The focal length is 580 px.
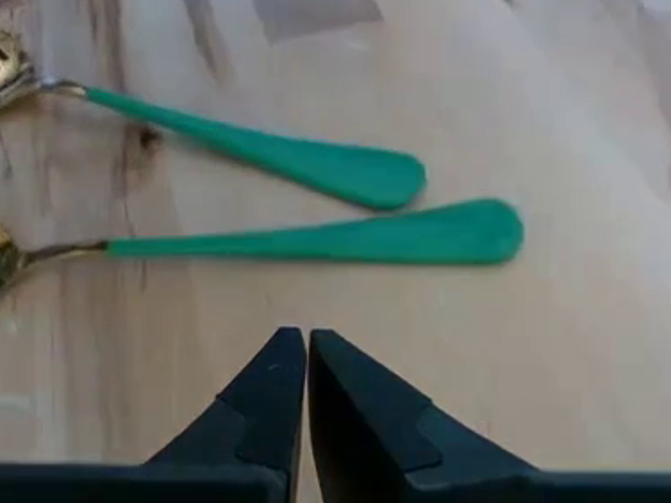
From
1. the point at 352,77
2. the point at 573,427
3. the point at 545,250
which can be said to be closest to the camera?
the point at 573,427

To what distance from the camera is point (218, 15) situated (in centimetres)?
22.0

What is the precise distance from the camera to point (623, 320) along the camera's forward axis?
6.04 inches

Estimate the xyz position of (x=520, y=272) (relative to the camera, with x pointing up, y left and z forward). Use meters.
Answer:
(-0.005, -0.047, 0.160)

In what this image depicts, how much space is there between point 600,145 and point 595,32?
53 mm

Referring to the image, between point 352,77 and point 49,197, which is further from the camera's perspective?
point 352,77

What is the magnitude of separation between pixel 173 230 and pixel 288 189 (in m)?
0.036

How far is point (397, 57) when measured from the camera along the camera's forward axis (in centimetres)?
20.7

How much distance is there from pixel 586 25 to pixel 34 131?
0.195m

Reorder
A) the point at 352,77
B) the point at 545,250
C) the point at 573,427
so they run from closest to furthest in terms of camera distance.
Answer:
the point at 573,427
the point at 545,250
the point at 352,77

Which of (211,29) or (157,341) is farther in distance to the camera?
(211,29)

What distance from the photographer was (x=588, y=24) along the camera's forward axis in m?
0.217

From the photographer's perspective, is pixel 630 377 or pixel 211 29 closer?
pixel 630 377

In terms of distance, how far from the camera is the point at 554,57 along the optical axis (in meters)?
0.207

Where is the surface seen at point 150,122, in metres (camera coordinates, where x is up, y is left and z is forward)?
(0.043, 0.062, 0.187)

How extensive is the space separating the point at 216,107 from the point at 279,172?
1.46 inches

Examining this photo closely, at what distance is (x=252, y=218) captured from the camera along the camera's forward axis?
167 mm

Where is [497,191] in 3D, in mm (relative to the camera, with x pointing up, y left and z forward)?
(17, -45, 175)

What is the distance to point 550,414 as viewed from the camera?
139mm

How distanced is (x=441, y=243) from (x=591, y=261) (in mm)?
38

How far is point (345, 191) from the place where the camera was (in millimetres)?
170

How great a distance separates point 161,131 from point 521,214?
0.114m

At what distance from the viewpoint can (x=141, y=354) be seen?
0.142 metres
